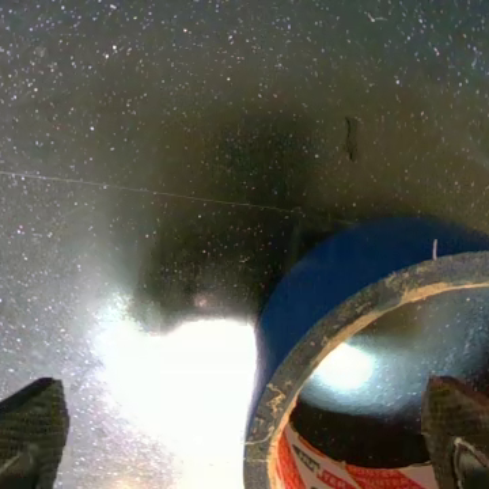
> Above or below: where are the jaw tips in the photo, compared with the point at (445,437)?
above
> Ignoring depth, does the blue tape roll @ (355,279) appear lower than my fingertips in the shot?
nope
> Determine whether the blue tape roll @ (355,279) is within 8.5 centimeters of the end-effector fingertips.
yep
